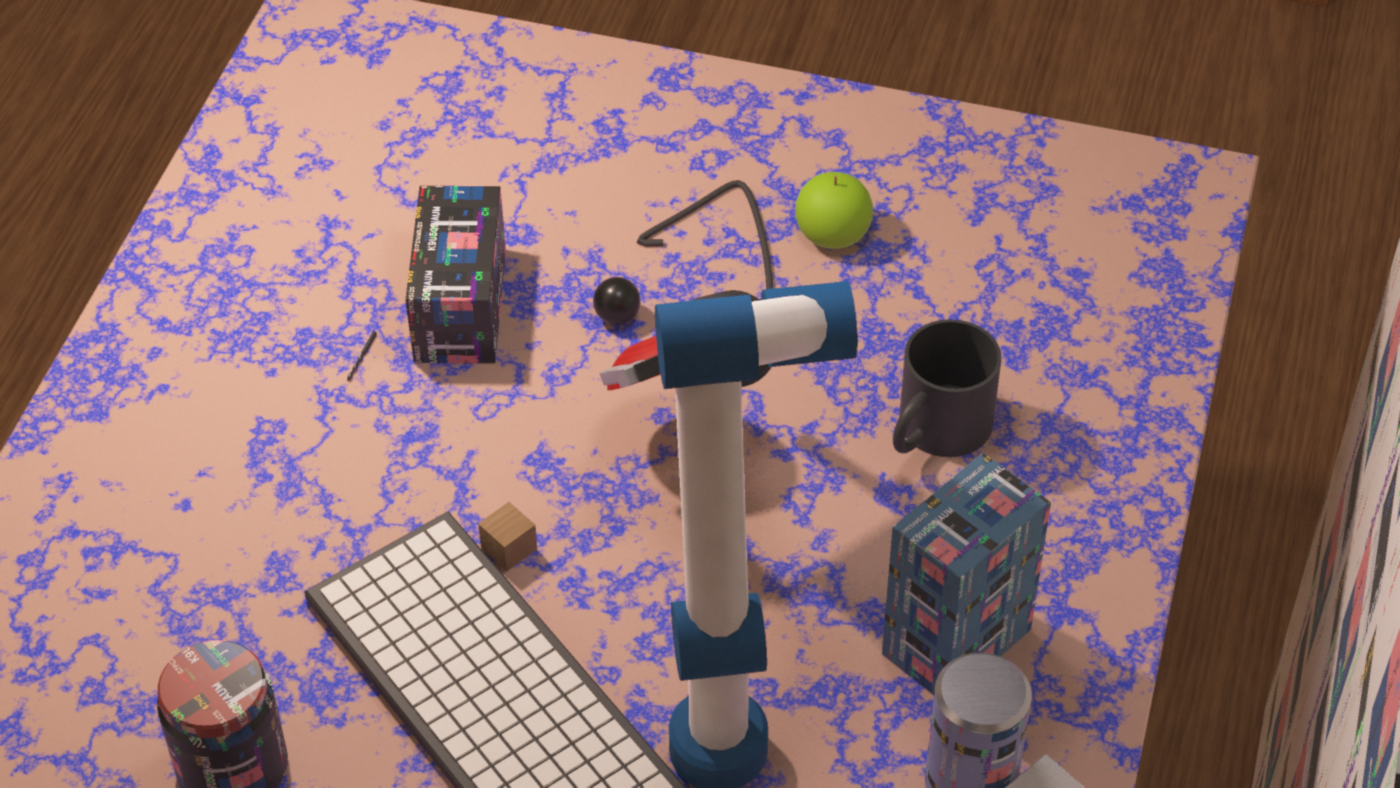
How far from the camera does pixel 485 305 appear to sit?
2.083 m

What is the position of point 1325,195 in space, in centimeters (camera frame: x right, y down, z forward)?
(82.4, -26.1, 342.9)

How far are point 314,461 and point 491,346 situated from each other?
17.2 centimetres

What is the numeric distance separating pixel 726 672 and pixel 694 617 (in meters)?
0.047

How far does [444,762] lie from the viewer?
1871mm

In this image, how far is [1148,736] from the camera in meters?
2.881

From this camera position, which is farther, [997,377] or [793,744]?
[997,377]

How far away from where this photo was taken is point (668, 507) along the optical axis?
2.039m

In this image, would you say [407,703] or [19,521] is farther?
[19,521]

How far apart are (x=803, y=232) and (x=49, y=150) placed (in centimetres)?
162.1

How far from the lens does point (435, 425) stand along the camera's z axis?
6.873ft

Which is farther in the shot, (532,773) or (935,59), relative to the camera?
(935,59)

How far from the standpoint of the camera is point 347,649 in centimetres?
194.4

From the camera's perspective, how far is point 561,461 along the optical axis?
6.791 ft

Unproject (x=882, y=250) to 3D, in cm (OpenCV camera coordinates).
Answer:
(15.6, -12.2, 222.0)

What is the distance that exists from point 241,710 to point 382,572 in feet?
0.724

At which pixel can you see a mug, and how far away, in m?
[947, 410], 2.028 m

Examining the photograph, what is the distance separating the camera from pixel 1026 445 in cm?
207.9
